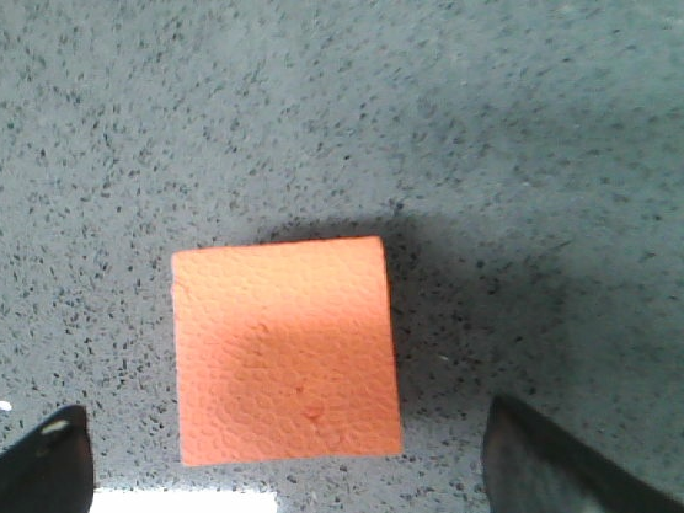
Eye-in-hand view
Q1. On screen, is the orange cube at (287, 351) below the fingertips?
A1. No.

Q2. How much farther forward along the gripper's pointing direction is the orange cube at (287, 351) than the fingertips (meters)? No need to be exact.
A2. To be level with the orange cube at (287, 351), the gripper must still advance 0.05 m.

